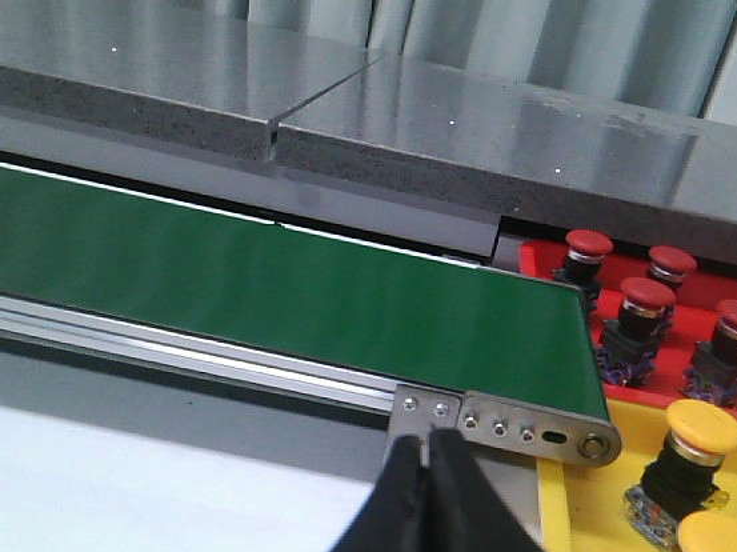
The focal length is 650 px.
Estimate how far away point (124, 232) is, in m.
0.409
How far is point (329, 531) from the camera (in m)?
0.324
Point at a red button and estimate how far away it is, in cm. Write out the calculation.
Location: (671, 259)
Opposite edges: (650, 249), (692, 270)
Apparent span = sqrt((692 - 650)**2 + (270 - 249)**2) = 47 px
Actual span ~ 3.5 cm
Depth = focal length * actual span / apparent span = 650 * 3.5 / 47 = 48.4 cm
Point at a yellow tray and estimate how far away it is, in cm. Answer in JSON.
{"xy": [588, 534], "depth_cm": 35.2}
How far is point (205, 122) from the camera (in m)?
0.601
